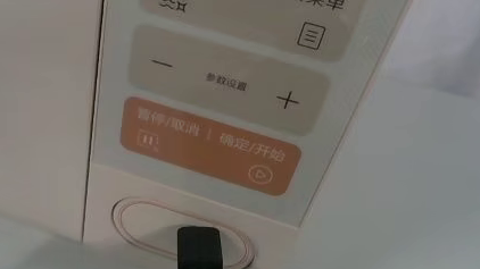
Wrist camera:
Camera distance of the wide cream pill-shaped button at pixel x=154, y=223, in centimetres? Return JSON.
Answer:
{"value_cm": 17.2}
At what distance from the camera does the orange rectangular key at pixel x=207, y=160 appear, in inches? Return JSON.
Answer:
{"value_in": 5.9}
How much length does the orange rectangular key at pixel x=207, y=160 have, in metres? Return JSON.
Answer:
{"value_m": 0.059}
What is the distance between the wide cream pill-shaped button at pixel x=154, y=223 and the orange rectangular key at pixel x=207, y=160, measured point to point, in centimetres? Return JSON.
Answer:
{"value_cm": 4.1}
